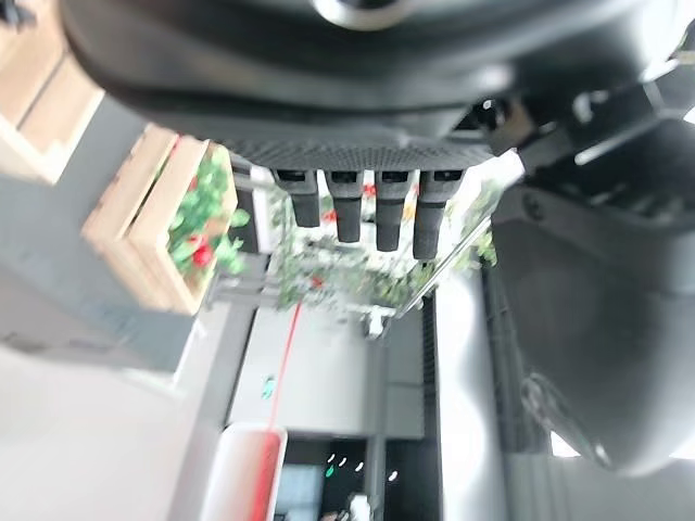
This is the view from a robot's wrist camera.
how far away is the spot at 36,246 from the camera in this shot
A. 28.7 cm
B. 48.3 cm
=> B
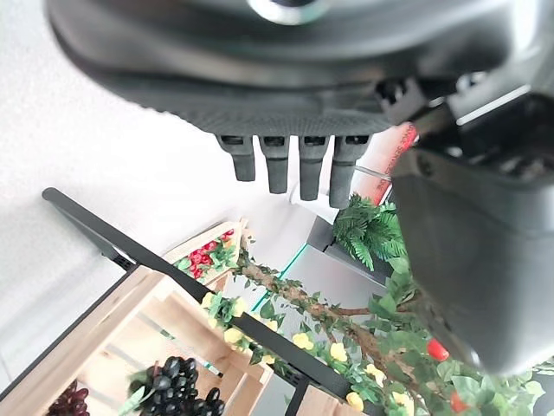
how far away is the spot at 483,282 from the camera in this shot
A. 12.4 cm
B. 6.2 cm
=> B
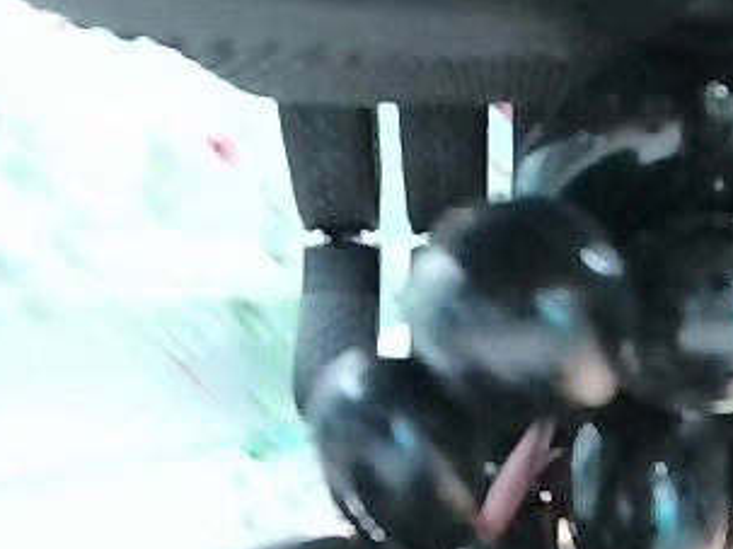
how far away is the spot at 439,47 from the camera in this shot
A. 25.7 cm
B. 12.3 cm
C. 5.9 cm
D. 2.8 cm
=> C
